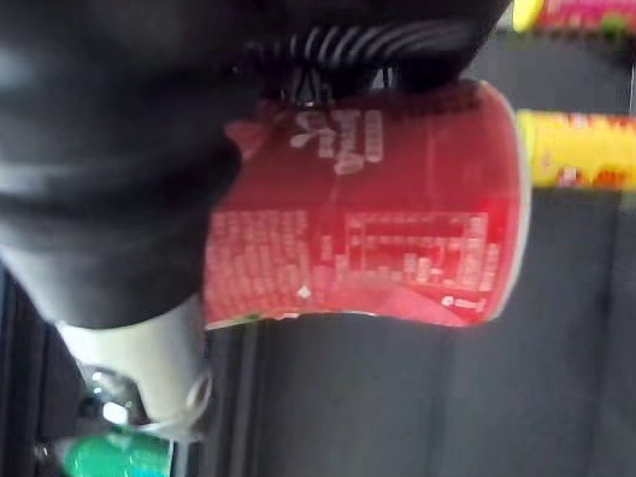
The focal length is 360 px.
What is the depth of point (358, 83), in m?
0.089
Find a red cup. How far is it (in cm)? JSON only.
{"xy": [380, 202], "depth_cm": 7.9}
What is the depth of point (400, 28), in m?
0.066
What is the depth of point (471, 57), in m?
0.078
